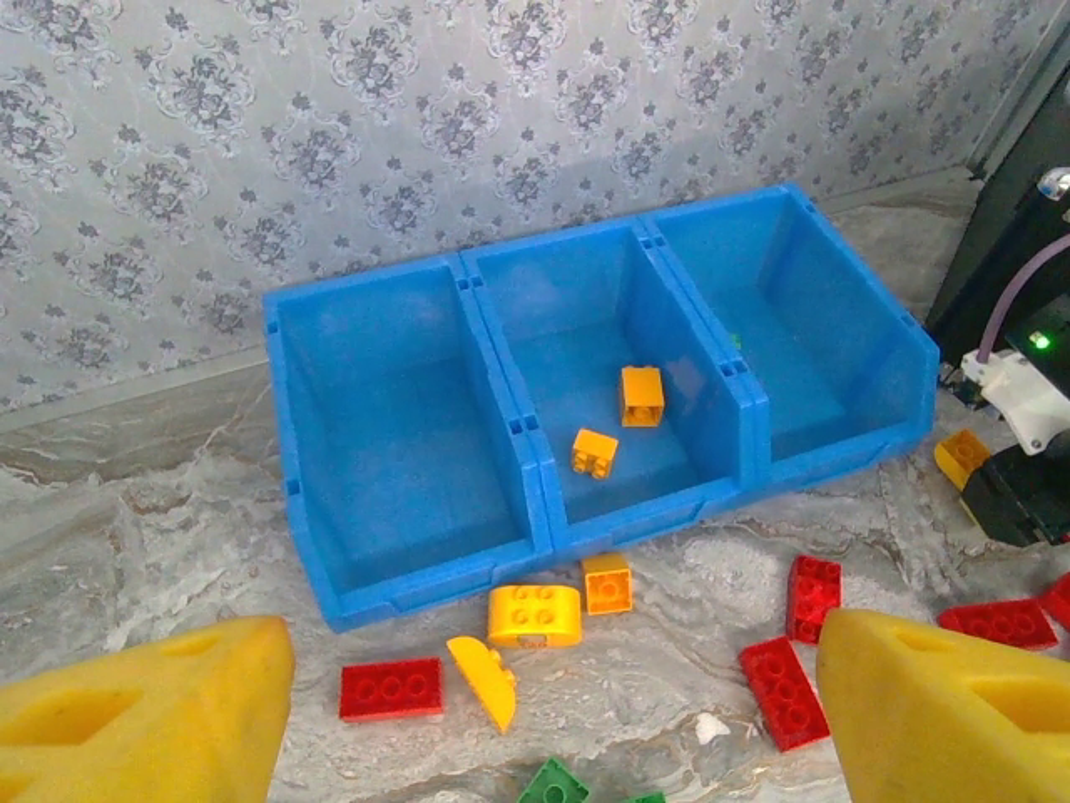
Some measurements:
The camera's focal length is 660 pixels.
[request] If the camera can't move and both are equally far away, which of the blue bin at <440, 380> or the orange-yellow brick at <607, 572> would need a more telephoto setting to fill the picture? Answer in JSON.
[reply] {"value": "the orange-yellow brick"}
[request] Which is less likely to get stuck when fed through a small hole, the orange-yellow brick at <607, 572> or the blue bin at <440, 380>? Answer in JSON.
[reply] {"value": "the orange-yellow brick"}
